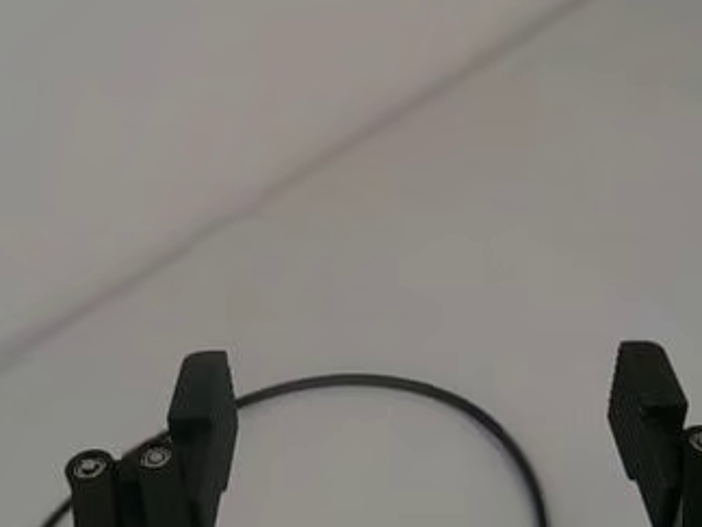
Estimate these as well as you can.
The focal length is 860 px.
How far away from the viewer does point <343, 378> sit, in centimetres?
approx. 43.8 cm
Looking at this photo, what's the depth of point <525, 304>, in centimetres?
approx. 45.7 cm
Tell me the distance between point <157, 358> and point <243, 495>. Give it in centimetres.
approx. 13.3 cm
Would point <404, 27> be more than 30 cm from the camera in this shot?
yep
